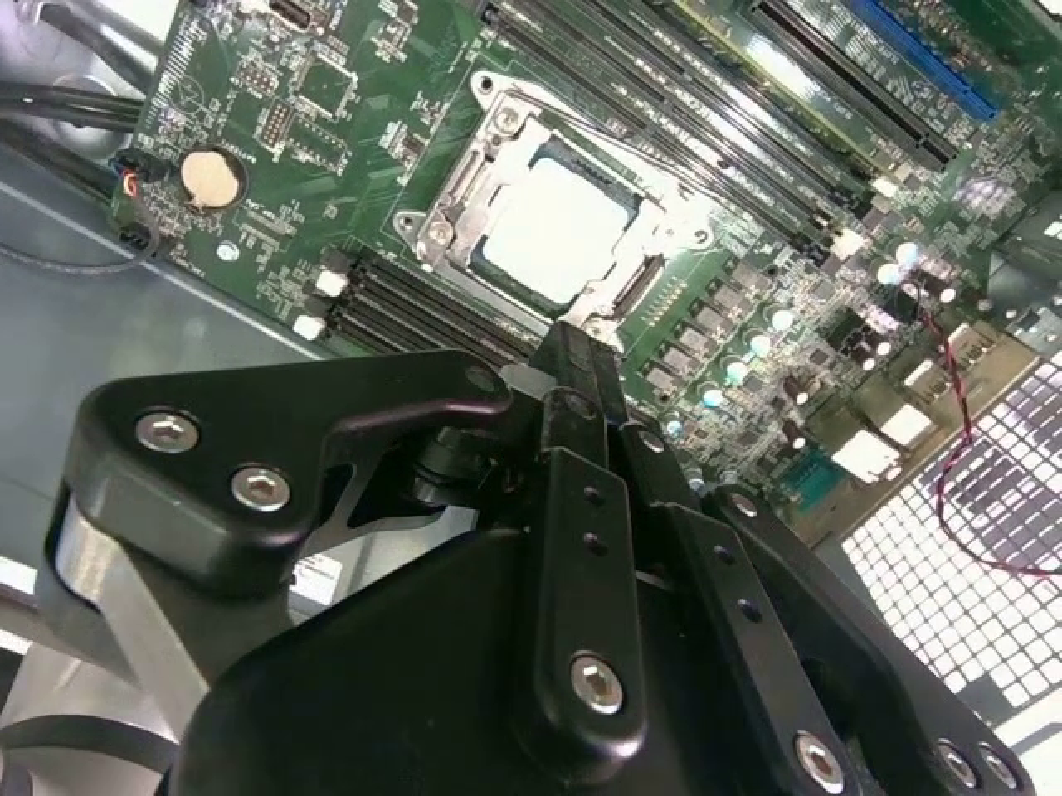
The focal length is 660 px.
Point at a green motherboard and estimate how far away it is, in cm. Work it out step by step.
Pixel: (742, 189)
Edges: (171, 259), (991, 259)
Span in the image = 991 − 171 = 820 px
Actual span ≈ 31.9 cm
Depth = focal length × actual span ÷ span in the image = 660 × 31.9 ÷ 820 = 25.7 cm
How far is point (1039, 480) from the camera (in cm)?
21.1
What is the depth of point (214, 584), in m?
0.068
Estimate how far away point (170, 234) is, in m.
0.250
